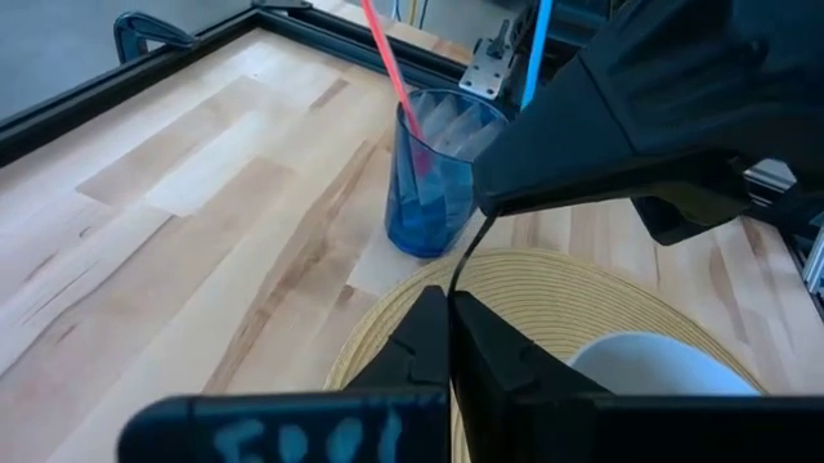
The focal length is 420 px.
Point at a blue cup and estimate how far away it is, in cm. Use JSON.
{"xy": [430, 198], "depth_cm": 29.9}
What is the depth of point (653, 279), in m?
0.40
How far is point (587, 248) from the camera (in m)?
0.41
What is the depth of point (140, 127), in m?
0.38
